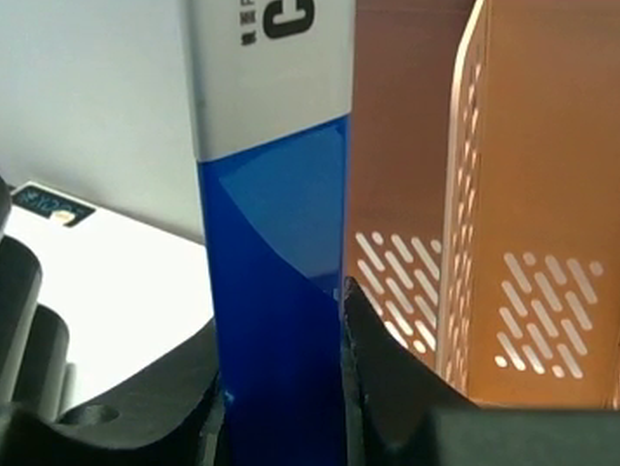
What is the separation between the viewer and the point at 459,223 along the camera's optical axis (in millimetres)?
271

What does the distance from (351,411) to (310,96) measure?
3.6cm

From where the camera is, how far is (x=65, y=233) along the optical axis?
2.157 feet

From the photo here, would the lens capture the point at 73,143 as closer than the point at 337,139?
No

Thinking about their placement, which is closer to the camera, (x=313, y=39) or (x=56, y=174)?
(x=313, y=39)

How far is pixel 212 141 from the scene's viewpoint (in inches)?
2.90

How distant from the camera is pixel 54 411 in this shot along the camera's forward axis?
0.441 meters

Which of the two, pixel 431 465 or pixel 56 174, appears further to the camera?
pixel 56 174

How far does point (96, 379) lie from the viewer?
0.497m

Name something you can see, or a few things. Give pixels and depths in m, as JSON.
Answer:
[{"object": "peach rack", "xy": [573, 138], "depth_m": 0.281}, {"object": "glossy blue folder", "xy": [278, 242], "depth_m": 0.085}]

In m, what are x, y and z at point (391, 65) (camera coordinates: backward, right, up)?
(-0.275, 0.033, 0.068)

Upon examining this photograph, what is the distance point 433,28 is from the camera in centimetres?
26.2

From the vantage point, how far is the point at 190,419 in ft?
0.249

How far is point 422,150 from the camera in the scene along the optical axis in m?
0.297

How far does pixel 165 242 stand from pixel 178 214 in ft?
0.091

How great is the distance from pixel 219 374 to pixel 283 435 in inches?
0.61

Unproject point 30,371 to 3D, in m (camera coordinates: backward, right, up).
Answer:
(-0.428, -0.174, -0.086)

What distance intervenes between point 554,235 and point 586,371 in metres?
0.092
